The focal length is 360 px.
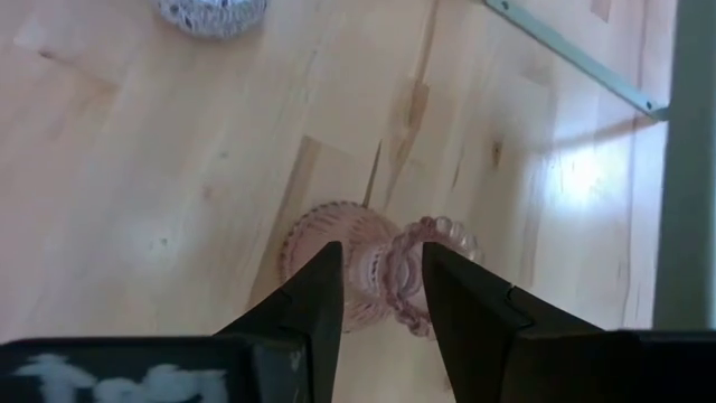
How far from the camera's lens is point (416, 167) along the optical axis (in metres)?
0.220

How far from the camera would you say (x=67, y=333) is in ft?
0.485

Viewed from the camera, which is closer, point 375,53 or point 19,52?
point 19,52

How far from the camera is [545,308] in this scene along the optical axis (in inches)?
2.63

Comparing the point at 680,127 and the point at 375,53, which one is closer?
the point at 680,127

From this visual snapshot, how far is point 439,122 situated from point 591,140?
143 mm

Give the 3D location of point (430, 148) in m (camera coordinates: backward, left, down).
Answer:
(-0.225, -0.046, -0.031)

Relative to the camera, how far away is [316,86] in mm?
201

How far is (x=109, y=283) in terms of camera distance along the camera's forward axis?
6.11 inches

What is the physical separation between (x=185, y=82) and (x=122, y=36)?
0.109 feet

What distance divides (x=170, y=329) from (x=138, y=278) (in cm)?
2.7

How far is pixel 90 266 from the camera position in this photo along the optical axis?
0.503ft

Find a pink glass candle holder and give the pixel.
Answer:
(369, 263)

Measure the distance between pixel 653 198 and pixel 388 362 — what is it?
10.78 inches

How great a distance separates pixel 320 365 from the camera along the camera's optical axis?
0.066m

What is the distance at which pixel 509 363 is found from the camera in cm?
6.1

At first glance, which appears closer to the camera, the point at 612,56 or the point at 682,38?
the point at 682,38

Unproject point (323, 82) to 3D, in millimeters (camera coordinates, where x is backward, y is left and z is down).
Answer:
(-203, 18, -66)
